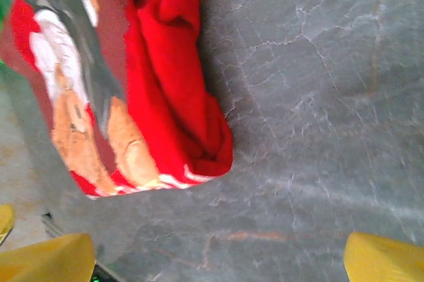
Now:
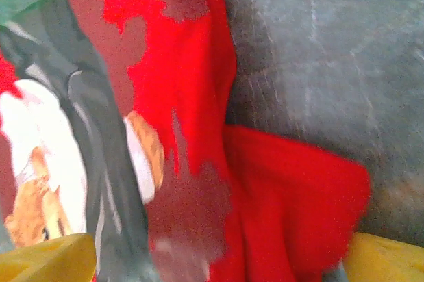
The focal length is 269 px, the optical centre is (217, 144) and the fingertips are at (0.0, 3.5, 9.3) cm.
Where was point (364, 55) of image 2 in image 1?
out of view
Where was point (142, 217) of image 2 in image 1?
[96, 38]
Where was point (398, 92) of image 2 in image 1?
out of view
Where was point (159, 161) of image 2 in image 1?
out of view
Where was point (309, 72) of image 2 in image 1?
out of view
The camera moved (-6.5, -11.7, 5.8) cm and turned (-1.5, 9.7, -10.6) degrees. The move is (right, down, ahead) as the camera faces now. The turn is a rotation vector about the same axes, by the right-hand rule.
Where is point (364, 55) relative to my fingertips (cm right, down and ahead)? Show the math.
In image 1: out of view, so can't triangulate
Depth: about 8.4 cm
Right of the camera = (x - centre x) * depth / focal length = (364 - 217) * 8.4 / 269 = 4.6 cm
Down from the camera = (y - centre y) * depth / focal length = (55 - 144) * 8.4 / 269 = -2.8 cm
Offset = (right, down, depth) - fingertips = (4.6, -2.8, 8.4) - (0.0, 3.5, 9.3) = (4.6, -6.3, -0.9) cm
If I closed now, would that point be between the fingertips? no
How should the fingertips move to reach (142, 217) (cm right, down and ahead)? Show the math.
In image 1: (96, 38)
Lens distortion: small
With the camera's turn undone = (96, 38) rotated by (1.5, -9.7, 10.6) degrees = (60, -8)
Parallax in y = -8 - 217 = -225 px
Pixels from centre = -8 - 144 = -152 px
Depth = (focal length * move down - pixels from centre * move ahead) / parallax = (269 * (-11.7) - (-152) * 5.8) / (-225) = (-3147.3 - (-881.6)) / (-225) = -2265.7 / (-225) = 10.1 cm
Right of the camera = (x - centre x) * depth / focal length = (142 - 217) * 10.1 / 269 = -2.8 cm
Down from the camera = (y - centre y) * depth / focal length = (217 - 144) * 10.1 / 269 = 2.7 cm
Offset = (right, down, depth) - fingertips = (-2.8, 2.7, 10.1) - (0.0, 3.5, 9.3) = (-2.8, -0.8, 0.8) cm
If I closed now, would that point be between the fingertips? maybe
